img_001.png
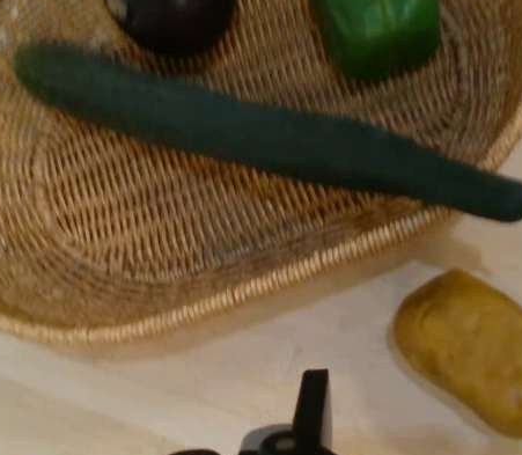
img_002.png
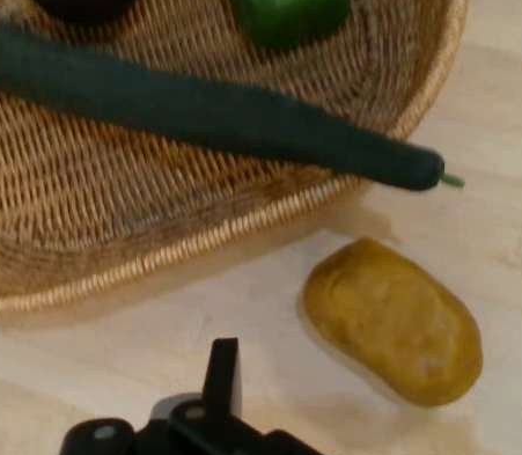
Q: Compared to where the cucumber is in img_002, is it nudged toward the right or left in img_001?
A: Right.
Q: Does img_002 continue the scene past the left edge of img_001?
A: No.
